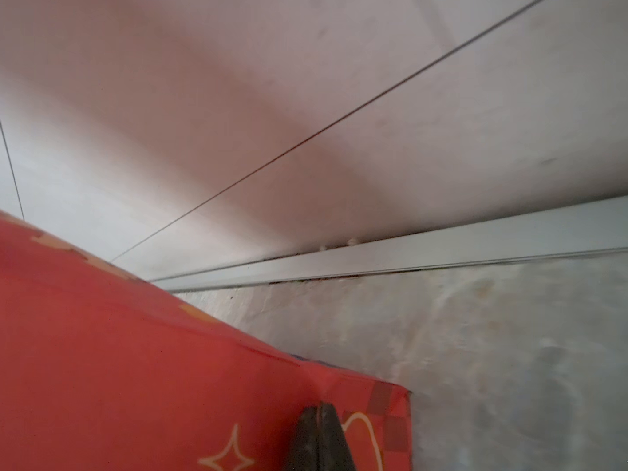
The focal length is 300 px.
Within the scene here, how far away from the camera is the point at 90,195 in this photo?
10.00 inches

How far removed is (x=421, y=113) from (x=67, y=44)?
13.7cm

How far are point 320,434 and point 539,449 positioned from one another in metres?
0.076

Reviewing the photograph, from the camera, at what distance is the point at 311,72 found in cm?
10.7

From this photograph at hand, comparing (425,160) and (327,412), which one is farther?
(425,160)

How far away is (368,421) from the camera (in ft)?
0.347

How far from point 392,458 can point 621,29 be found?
0.141 m

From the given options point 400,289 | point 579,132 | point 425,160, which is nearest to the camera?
point 579,132

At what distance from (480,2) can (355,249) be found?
0.138 meters

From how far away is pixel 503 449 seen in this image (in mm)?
99

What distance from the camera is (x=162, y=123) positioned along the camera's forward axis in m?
0.151

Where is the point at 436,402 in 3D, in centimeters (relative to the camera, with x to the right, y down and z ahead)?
(5.1, 6.6, 12.1)

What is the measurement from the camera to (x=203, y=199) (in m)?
0.216

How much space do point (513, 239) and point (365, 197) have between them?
7.3cm

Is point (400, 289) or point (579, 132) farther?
point (400, 289)

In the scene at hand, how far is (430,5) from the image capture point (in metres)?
0.082

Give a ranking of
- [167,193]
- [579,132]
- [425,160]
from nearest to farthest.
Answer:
[579,132], [425,160], [167,193]

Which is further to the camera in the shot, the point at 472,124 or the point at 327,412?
the point at 472,124

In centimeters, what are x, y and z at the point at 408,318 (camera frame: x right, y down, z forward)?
(4.6, 3.9, 14.5)

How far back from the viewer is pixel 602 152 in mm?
108

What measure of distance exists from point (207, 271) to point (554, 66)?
377 mm

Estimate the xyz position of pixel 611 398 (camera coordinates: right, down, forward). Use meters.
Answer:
(0.089, 0.046, 0.086)

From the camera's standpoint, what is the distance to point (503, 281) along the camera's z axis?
0.121 m
